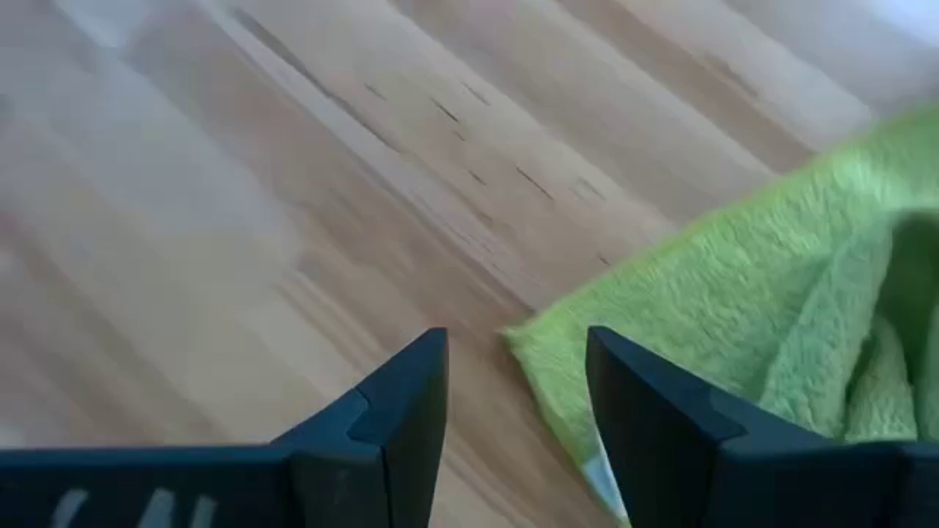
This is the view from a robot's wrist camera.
Lining my fingers up with the lime green microfiber towel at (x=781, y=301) takes a sideways move of 10 centimeters right.
Moving straight along its axis, the tool tip reaches the level of the lime green microfiber towel after 6 centimeters.
